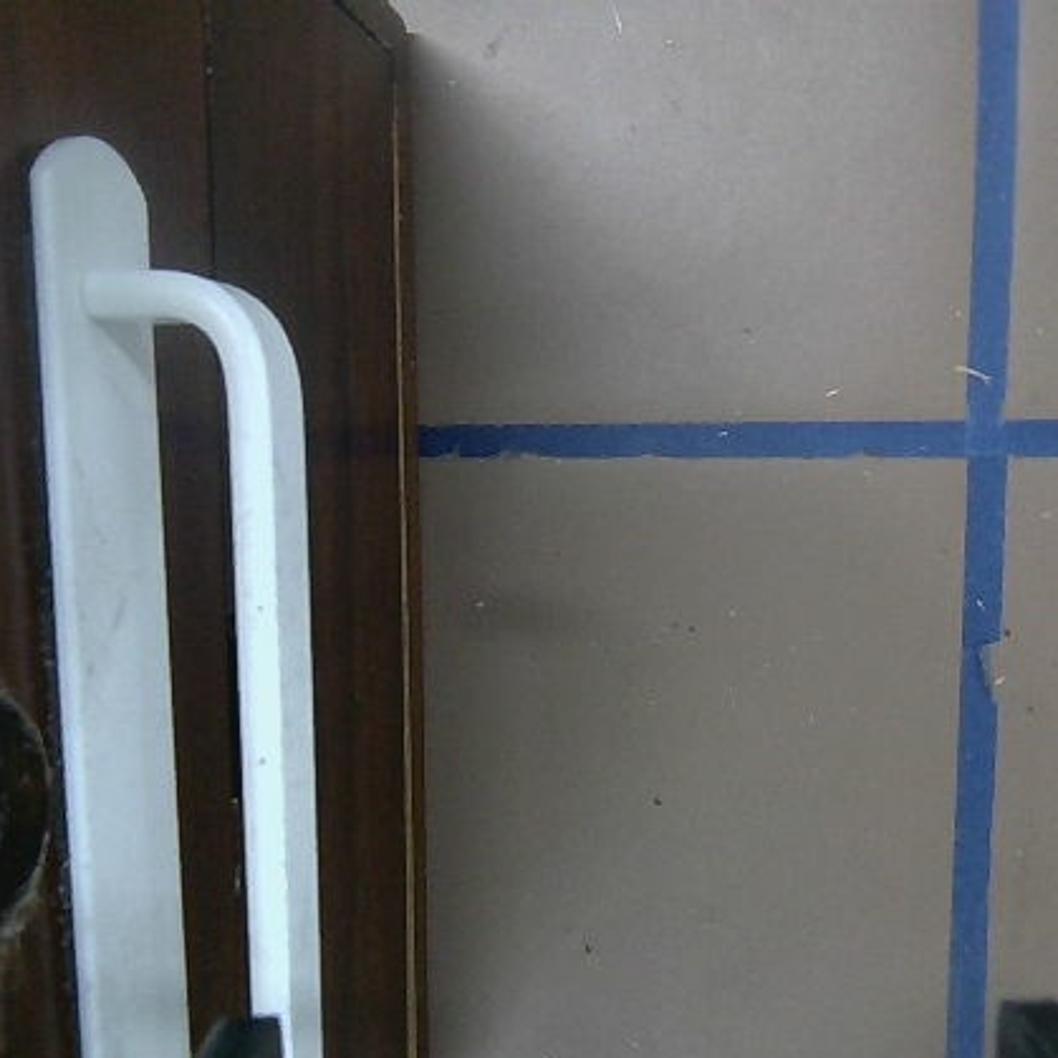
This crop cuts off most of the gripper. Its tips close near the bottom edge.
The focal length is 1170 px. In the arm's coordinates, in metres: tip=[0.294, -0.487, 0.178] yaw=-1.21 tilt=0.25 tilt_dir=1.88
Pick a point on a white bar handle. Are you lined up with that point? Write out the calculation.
White bar handle: at (268, 708)
Spot straight below the gripper: (743, 759)
Error right in the image ≈ -0.061 m
Error up in the image ≈ 0.042 m
Image right, in the arm's axes = (cos(yaw), sin(yaw)) = (cos(-1.21), sin(-1.21)) = (0.353, -0.936)
Image up, in the arm's axes = (-sin(yaw), cos(yaw)) = (0.936, 0.353)
Move = error right * image right + error up * image up = -0.061 * (0.353, -0.936) + 0.042 * (0.936, 0.353) = (0.018, 0.072) m
Goal = tip + move = (0.294, -0.487) + (0.018, 0.072) = (0.312, -0.415) m
Distance to move = sqrt(0.018^2 + 0.072^2) = 0.074 m
Lined up (within 0.02 m)? 0.074 >= 0.02, so no
